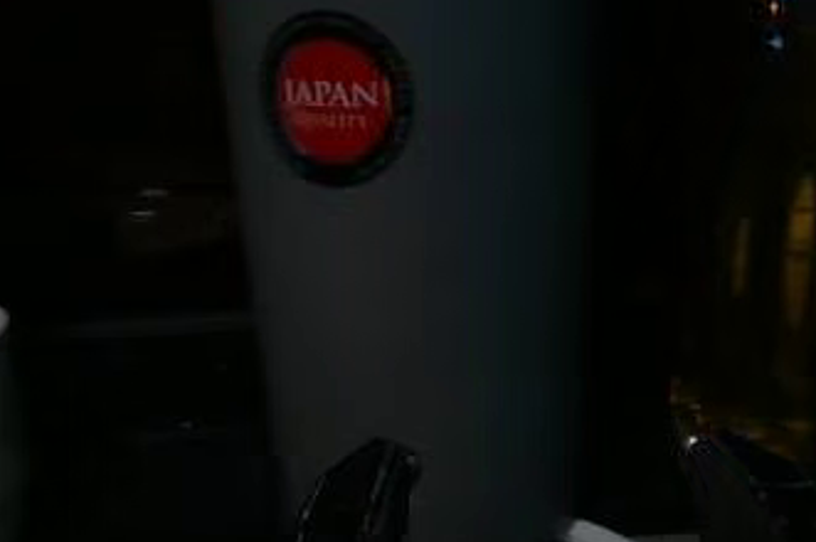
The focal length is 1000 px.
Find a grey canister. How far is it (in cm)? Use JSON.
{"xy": [388, 139], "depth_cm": 28.0}
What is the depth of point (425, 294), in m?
0.301
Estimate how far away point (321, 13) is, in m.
0.271
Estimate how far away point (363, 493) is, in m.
0.093
